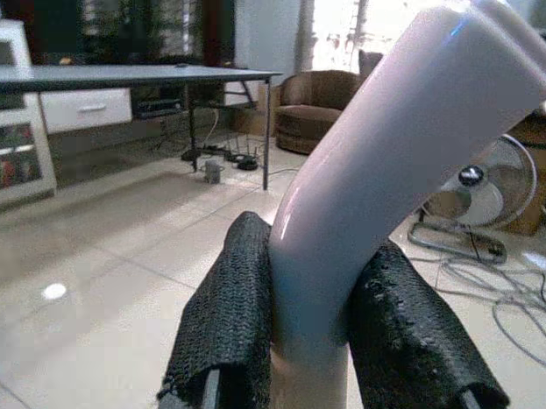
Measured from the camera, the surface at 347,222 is 68 mm away.
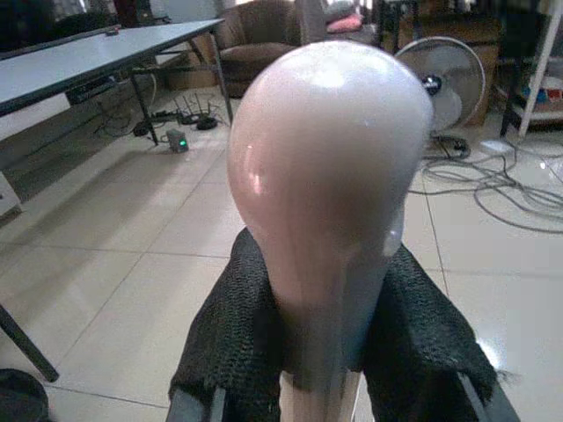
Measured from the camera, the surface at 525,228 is 1160 mm away.
